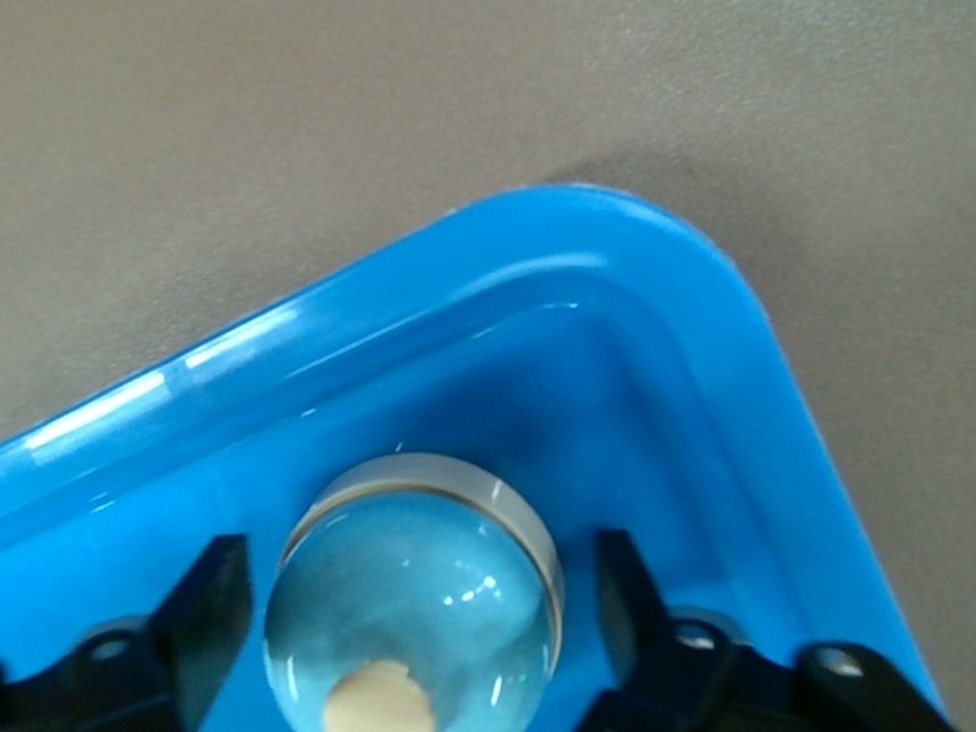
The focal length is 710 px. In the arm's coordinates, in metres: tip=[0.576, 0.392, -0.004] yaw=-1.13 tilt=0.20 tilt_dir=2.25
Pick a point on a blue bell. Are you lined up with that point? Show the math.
Blue bell: pixel (414, 598)
Going straight down, the gripper lands at: (422, 554)
Offset right in the picture ≈ 0.009 m
Offset up in the picture ≈ 0.014 m, after correcting for the viewing angle (in raw pixels, the point is below the landing spot)
Picture right, in the arm's axes = (cos(yaw), sin(yaw)) = (cos(-1.13), sin(-1.13)) = (0.427, -0.904)
Picture up, in the arm's axes = (-sin(yaw), cos(yaw)) = (0.904, 0.427)
Move = offset right × picture right + offset up × picture up = 0.009 × (0.427, -0.904) + 0.014 × (0.904, 0.427) = (0.016, -0.002) m
Target = tip + move = (0.576, 0.392) + (0.016, -0.002) = (0.592, 0.390) m
Distance to move = √(0.016² + (-0.002)²) = 0.016 m
Lined up (within 0.02 m)? 0.016 < 0.02, so yes
